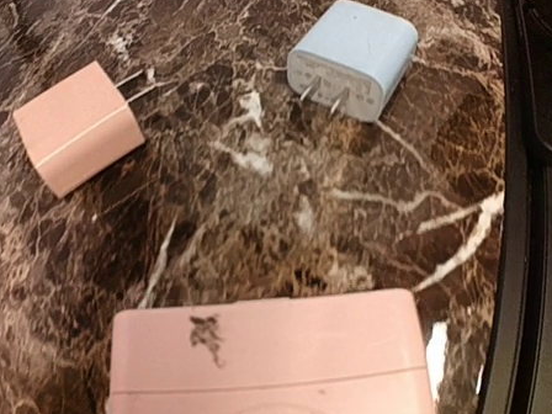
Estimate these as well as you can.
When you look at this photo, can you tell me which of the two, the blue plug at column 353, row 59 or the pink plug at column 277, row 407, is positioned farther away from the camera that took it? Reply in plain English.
Seen from the camera, of the blue plug at column 353, row 59 and the pink plug at column 277, row 407 the further one is the blue plug.
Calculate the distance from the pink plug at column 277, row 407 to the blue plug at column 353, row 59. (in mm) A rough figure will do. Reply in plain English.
Between the pink plug at column 277, row 407 and the blue plug at column 353, row 59, the distance is 127 millimeters.
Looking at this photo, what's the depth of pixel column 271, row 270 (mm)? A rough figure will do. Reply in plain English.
Pixel column 271, row 270 has a depth from the camera of 141 millimeters.
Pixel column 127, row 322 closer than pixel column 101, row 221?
Yep
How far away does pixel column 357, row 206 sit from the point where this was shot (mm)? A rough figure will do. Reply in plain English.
The z-distance from the camera to pixel column 357, row 206 is 151 millimeters.
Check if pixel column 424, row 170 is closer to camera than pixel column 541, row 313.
Nope
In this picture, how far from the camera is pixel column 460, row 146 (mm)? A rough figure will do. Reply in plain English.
Measured from the camera, pixel column 460, row 146 is 163 millimeters away.
